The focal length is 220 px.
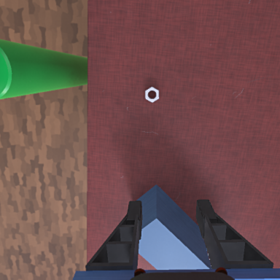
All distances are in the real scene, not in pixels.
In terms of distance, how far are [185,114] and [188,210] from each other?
17.2 centimetres

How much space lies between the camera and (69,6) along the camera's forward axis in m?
0.944

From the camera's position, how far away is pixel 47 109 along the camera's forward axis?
1088 mm

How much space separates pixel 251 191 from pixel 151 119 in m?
0.211

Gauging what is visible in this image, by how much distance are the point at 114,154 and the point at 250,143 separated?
0.220 metres

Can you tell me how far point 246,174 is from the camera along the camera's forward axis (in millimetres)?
351

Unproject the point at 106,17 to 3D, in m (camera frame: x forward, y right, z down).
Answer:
(0.299, -0.045, -0.167)

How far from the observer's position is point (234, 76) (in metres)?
0.308

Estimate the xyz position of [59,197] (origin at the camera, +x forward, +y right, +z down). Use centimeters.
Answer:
(123.4, -44.5, 32.1)

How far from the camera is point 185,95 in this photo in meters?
0.322

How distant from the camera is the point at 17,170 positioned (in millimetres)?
1201

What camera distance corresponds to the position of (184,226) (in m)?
0.336

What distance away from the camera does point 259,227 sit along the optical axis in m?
0.380

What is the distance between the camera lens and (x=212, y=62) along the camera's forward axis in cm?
30.5

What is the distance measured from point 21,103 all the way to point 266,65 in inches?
43.18

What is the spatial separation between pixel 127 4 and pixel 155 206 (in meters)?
0.281

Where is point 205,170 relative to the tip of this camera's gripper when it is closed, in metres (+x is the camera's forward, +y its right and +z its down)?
(0.201, 0.089, 0.001)

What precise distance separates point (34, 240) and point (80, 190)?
1.524ft

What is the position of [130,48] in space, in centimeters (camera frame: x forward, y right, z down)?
(30.8, -1.4, -13.0)
